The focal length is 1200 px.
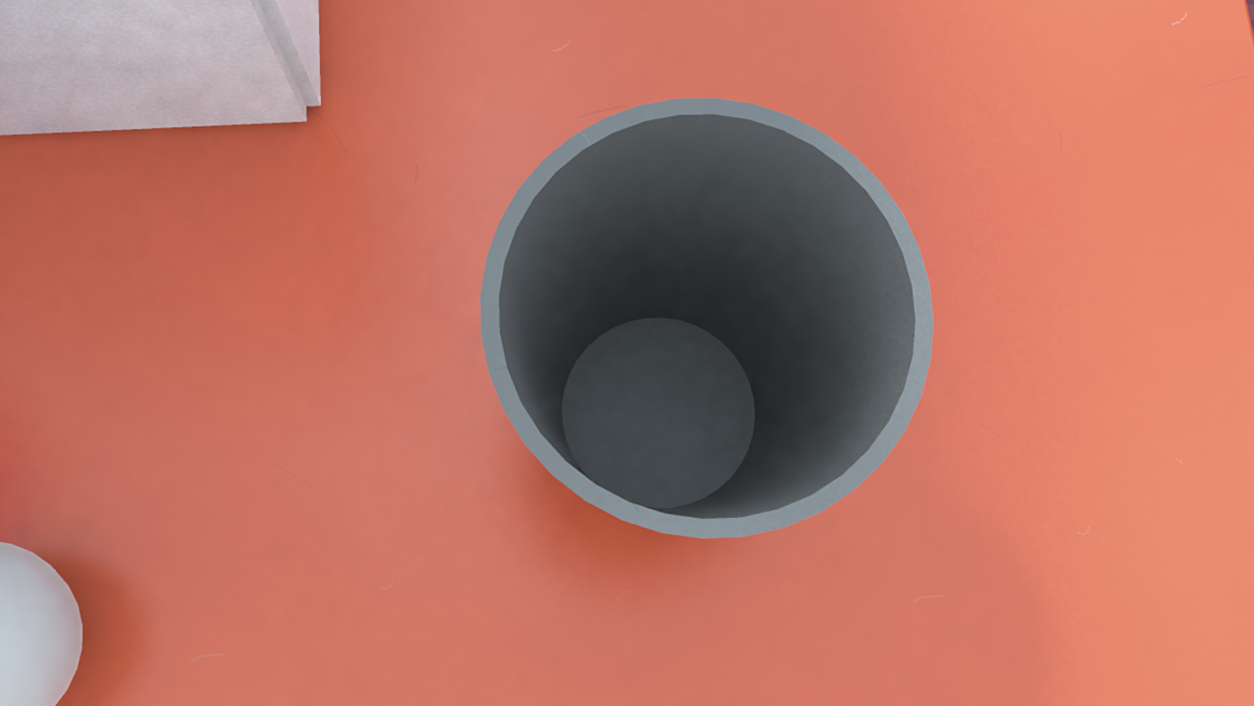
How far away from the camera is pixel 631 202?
229 millimetres

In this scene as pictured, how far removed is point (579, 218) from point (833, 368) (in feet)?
0.189

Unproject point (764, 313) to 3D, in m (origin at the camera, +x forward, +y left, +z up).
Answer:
(0.261, -0.030, 0.009)

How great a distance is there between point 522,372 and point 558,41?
0.126 meters

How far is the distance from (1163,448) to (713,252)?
0.422 feet

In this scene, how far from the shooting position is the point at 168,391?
28.2 centimetres

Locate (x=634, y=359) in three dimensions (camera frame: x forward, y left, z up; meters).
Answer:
(0.287, -0.002, -0.002)

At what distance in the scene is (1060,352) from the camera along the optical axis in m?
0.298

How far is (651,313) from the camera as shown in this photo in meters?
0.287

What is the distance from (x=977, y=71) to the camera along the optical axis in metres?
0.315

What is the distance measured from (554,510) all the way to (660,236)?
0.242 ft

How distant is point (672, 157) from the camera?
0.709 feet

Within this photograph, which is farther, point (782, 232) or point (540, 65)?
point (540, 65)

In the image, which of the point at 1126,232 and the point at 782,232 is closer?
the point at 782,232

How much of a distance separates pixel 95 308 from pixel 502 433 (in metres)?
0.101

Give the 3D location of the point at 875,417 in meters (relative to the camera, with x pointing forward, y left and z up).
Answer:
(0.201, -0.041, -0.011)

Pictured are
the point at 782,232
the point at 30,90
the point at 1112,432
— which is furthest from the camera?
the point at 1112,432

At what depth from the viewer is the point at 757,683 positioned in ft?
0.904

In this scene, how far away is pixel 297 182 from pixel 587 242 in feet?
0.321

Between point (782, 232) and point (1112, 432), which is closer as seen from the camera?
point (782, 232)

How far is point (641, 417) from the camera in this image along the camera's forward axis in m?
0.284

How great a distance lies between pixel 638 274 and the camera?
0.263 metres

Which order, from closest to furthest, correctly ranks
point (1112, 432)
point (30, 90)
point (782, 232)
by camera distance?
point (782, 232) → point (30, 90) → point (1112, 432)
